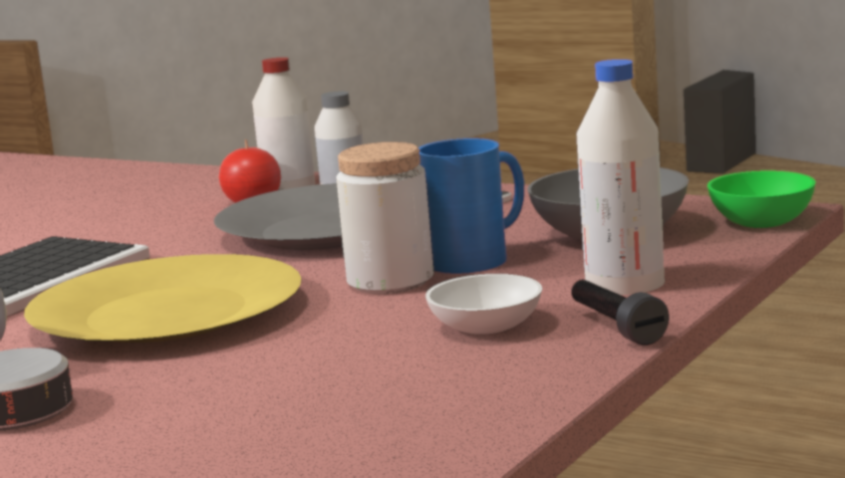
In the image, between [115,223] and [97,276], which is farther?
[115,223]

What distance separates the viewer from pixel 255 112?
1735mm

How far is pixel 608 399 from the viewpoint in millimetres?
1086

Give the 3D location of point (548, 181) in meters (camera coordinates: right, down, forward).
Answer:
(0.122, -0.055, 1.516)

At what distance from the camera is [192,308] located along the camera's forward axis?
1.344 m

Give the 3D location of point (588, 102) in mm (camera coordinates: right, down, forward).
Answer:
(454, -375, 4289)

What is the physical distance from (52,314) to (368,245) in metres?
0.274

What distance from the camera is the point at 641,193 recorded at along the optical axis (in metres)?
1.274

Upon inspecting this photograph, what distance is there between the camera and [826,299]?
3168 millimetres

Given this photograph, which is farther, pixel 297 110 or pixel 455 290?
pixel 297 110

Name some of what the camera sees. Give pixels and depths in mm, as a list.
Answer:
- bottle (284, 123): 1723 mm
- mug (468, 203): 1375 mm

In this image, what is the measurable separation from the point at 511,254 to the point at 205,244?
1.059 ft

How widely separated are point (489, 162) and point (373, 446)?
413 millimetres

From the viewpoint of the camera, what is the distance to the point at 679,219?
1505 mm

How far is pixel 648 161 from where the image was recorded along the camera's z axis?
127.2 centimetres

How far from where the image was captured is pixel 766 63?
434.3cm

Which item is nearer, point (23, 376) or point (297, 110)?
point (23, 376)

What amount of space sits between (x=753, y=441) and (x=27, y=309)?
1495 millimetres
